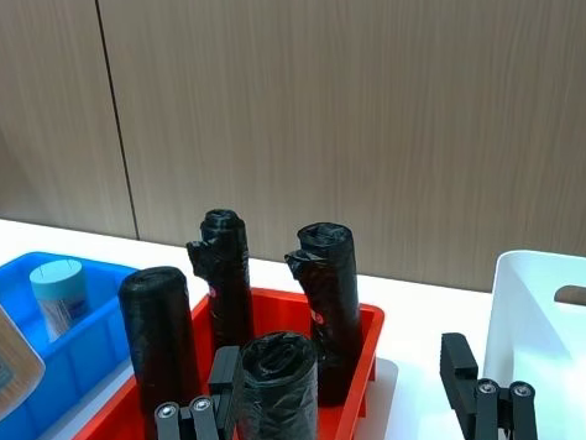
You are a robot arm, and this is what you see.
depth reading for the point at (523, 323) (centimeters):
46.9
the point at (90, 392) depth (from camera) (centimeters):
47.5
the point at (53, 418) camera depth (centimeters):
44.0
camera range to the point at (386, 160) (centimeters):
57.9
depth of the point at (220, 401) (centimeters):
14.5
